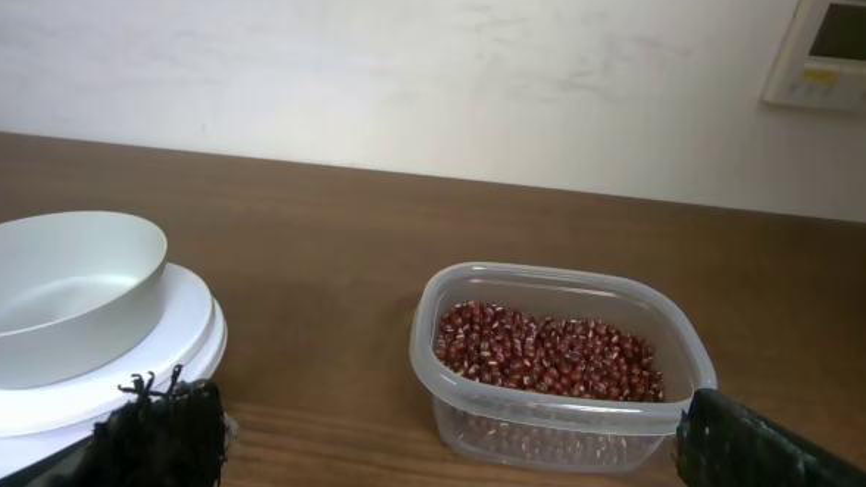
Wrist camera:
What lateral offset separates the bowl seen at column 78, row 259 from the gripper's fingertips? A rough figure will do.

The left-right offset of the bowl seen at column 78, row 259 with respect to the end effector is 25 centimeters left.

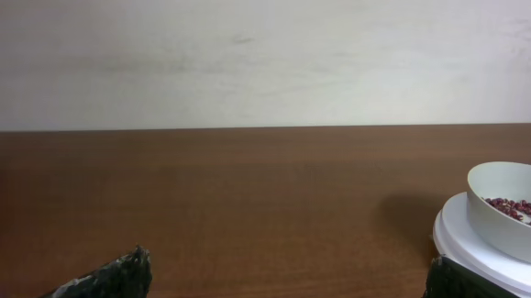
What lateral offset separates the bowl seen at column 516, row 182 from the gripper's fingertips? A rough figure will do.

The left-right offset of the bowl with respect to the end effector is 24 centimeters right.

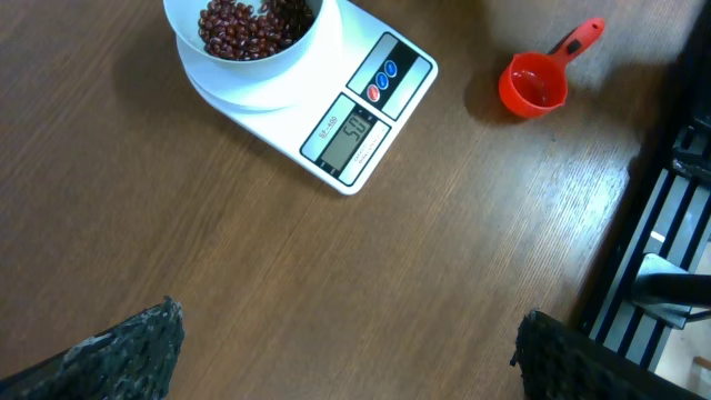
What lateral offset separates the scoop seen at column 531, row 82 from the gripper's fingertips? A rough figure will do.

The left-right offset of the scoop seen at column 531, row 82 with respect to the end effector is 17 centimeters right.

